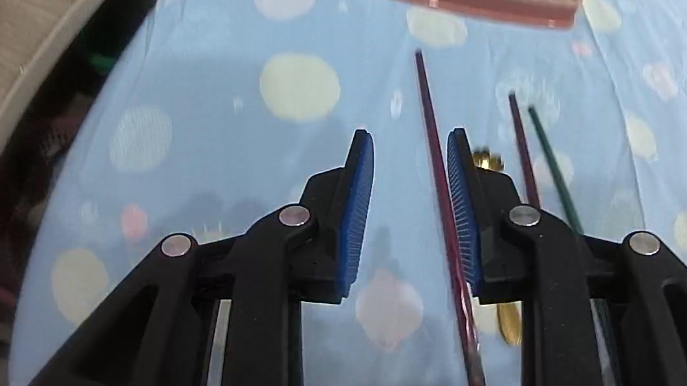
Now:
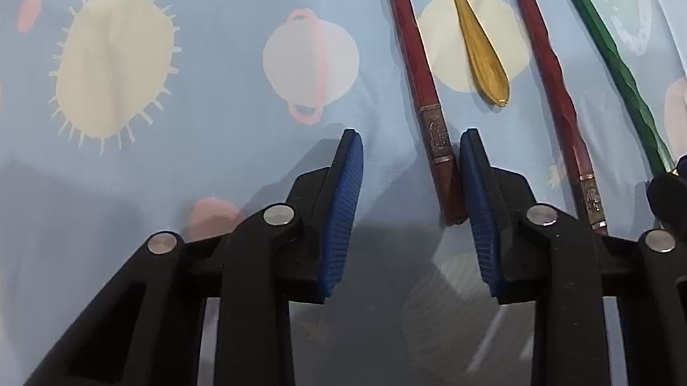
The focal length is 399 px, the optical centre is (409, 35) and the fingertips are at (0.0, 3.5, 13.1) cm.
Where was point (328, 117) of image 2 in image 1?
[401, 348]
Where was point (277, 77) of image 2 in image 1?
[366, 321]
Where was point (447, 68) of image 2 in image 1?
[483, 319]
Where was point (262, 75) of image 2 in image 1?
[355, 320]
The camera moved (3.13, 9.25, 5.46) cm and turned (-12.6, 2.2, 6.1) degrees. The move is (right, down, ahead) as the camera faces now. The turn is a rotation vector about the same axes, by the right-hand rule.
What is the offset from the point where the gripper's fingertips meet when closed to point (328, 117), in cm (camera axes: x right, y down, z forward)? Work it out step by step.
In image 1: (401, 348)
Lens distortion: too large to triangulate
Estimated depth ≈ 12.8 cm
Right of the camera = (x − centre x) × depth ÷ focal length = (328 − 409) × 12.8 ÷ 399 = -2.6 cm
Down from the camera = (y − centre y) × depth ÷ focal length = (117 − 35) × 12.8 ÷ 399 = 2.6 cm
Offset = (right, down, depth) − fingertips = (-2.6, 2.6, 12.8) − (0.0, 3.5, 13.1) = (-2.6, -0.9, -0.3) cm
Between the fingers? maybe
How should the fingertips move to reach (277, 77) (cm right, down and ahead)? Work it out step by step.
In image 1: (366, 321)
Lens distortion: too large to triangulate
Estimated depth ≈ 13.3 cm
Right of the camera ≈ -4.6 cm
Down from the camera ≈ 1.5 cm
Offset = (right, down, depth) − fingertips = (-4.6, 1.5, 13.3) − (0.0, 3.5, 13.1) = (-4.6, -2.0, 0.2) cm
Between the fingers? no
